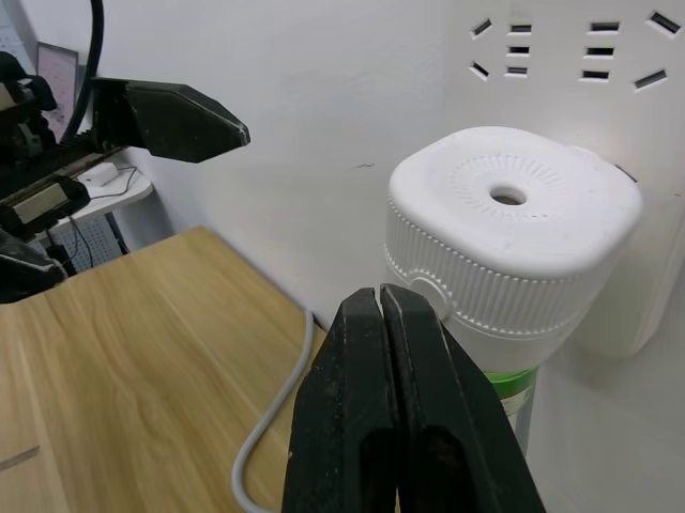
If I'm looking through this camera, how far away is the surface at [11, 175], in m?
Around 0.146 metres.
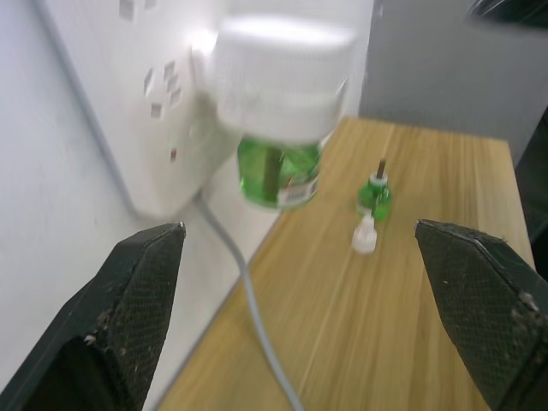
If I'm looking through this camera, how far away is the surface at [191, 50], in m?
Around 0.155 metres.
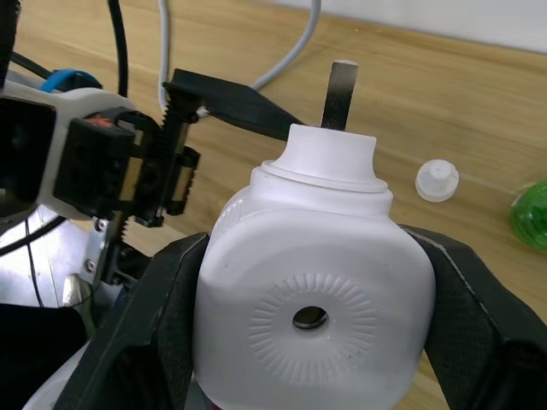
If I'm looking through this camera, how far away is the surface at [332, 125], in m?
Around 0.085 metres.
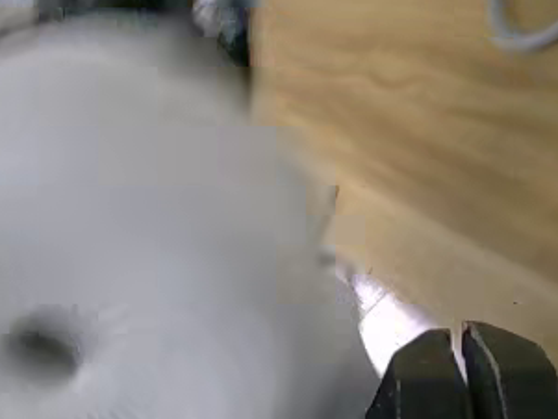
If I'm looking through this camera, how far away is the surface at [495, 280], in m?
Around 0.351 metres.
